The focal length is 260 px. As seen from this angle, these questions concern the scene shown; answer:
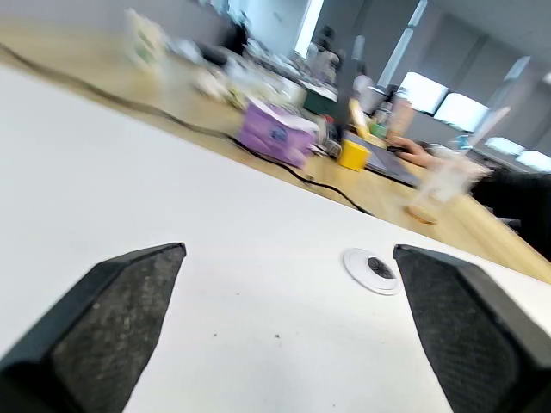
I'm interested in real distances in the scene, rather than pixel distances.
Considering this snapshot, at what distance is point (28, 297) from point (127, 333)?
12.6 cm

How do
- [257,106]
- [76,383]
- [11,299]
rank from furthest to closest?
[257,106]
[11,299]
[76,383]

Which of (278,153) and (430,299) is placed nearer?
(430,299)

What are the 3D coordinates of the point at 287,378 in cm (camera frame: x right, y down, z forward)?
(0.3, 9.1, 15.6)

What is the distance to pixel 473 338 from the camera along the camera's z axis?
5.9cm

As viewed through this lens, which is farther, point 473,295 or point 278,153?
point 278,153

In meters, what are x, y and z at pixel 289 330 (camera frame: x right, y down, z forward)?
(0.005, 0.074, 0.183)

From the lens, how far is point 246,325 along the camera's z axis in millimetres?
175

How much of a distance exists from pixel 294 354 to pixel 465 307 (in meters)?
0.13

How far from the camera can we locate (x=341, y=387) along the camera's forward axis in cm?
16.2

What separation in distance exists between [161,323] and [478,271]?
92 millimetres

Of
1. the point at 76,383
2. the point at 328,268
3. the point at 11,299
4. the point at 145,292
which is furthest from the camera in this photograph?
the point at 328,268

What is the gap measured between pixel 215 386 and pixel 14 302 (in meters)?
0.12

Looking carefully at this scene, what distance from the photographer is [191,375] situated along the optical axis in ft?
0.46

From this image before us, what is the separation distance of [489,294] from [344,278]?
0.20 meters

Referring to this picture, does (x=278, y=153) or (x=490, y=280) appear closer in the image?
(x=490, y=280)

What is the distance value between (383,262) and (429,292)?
244mm

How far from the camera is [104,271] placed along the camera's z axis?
0.06 meters

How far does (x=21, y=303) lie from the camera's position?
13.7cm

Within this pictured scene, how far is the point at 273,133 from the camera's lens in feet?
1.52

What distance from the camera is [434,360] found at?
7.4 cm

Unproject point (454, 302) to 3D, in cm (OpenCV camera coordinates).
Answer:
(4.3, 1.9, 6.6)

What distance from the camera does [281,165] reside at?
0.48 metres
